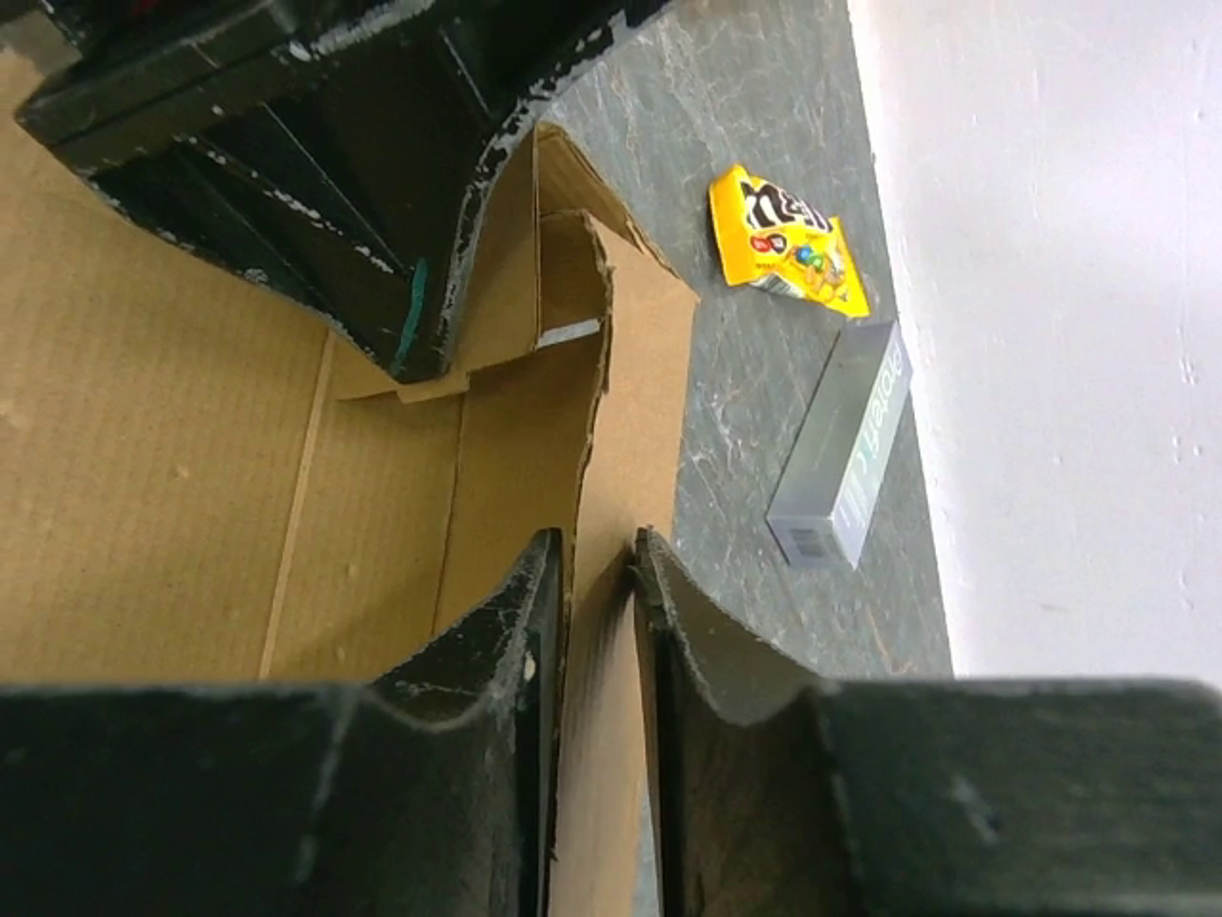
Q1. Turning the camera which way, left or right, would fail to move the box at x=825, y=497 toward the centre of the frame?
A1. Left.

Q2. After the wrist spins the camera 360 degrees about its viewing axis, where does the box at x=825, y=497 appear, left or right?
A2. Right.

